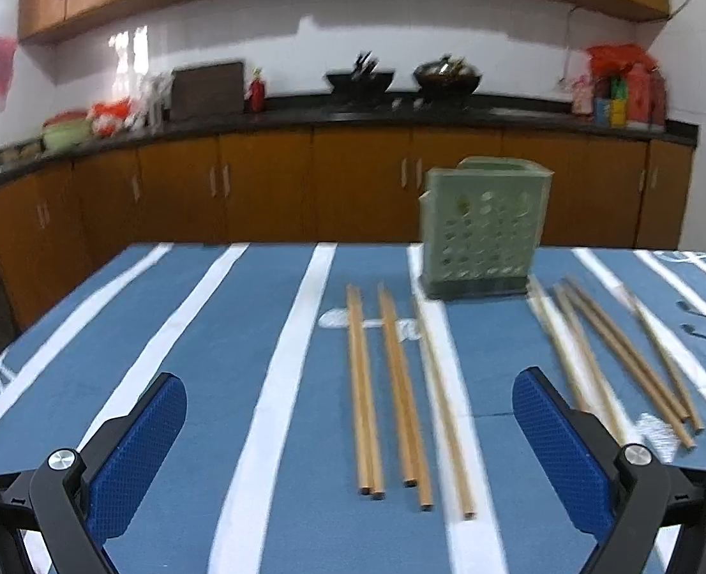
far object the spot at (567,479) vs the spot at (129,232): the spot at (129,232)
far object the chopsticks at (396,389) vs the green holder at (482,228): the green holder
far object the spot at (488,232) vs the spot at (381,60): the spot at (381,60)
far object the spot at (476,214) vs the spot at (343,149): the spot at (343,149)
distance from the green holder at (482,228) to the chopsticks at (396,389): 0.194 meters
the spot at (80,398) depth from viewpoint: 0.271 meters
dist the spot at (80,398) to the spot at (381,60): 1.959 meters
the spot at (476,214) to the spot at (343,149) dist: 1.150 meters
